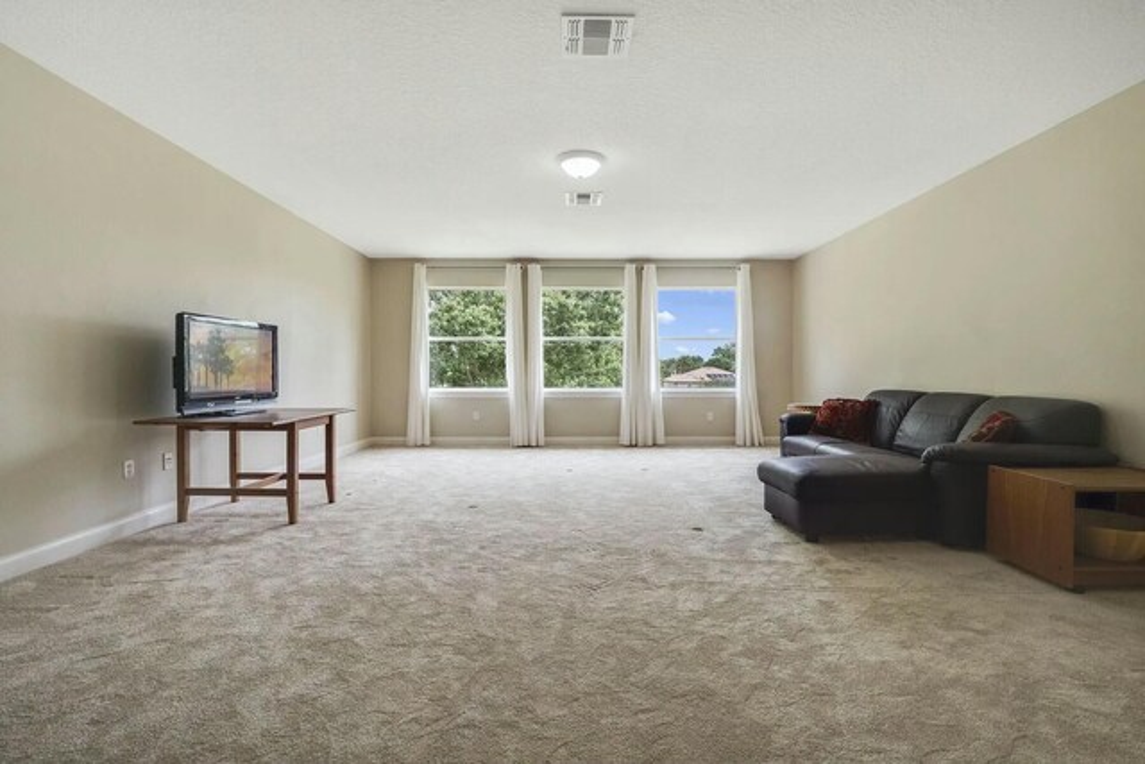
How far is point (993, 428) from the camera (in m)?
3.307
